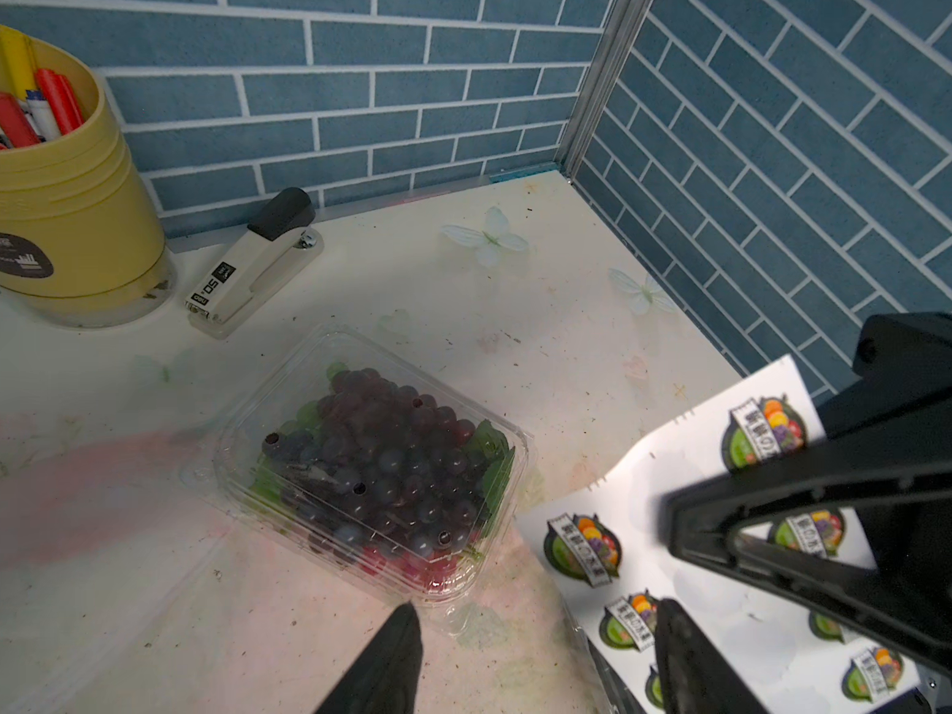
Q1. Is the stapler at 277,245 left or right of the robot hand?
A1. left

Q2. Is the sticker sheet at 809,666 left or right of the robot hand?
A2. right

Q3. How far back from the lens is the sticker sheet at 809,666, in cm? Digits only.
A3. 11.6

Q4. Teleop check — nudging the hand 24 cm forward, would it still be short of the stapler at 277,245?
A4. yep

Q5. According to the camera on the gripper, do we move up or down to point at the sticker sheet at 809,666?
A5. down

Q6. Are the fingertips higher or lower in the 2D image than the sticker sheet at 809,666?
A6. higher

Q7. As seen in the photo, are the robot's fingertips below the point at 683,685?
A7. nope

